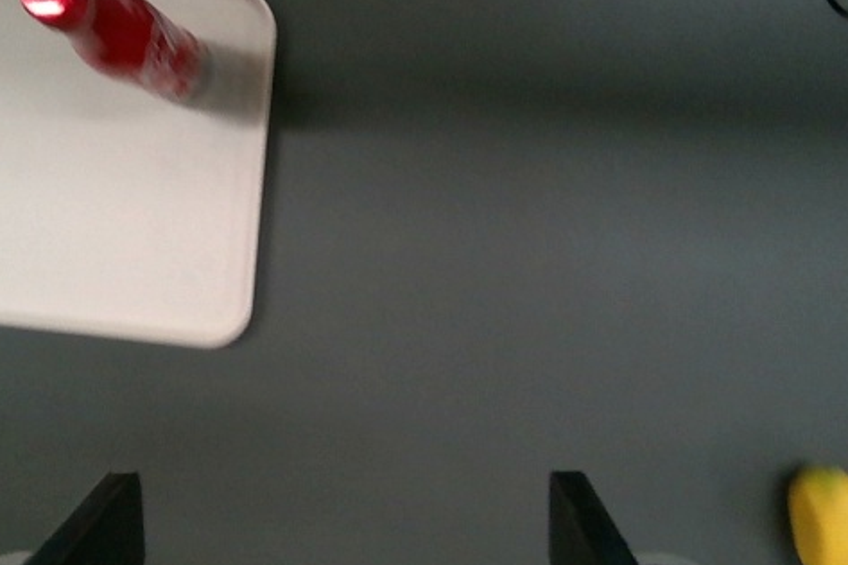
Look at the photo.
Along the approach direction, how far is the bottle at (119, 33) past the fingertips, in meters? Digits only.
0.247
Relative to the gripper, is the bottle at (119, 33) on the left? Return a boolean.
true
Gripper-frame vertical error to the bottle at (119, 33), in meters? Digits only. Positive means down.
-0.143
